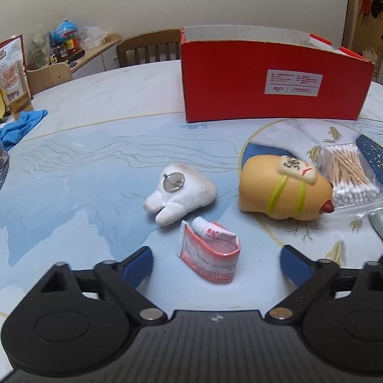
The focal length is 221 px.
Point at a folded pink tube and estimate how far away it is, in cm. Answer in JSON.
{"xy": [210, 253], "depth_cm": 13.2}
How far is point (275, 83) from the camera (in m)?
0.24
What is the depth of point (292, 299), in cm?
6.7
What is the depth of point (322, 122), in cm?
29.1
